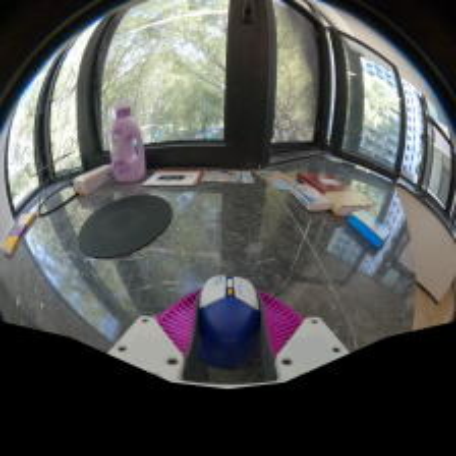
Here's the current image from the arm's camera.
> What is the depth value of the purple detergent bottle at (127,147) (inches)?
16.8 inches.
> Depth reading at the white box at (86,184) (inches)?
16.4 inches.
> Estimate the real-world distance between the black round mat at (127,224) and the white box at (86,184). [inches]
12.1 inches.
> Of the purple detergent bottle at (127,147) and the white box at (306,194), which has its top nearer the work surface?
The white box.
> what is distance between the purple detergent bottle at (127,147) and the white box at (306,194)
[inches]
20.3 inches.
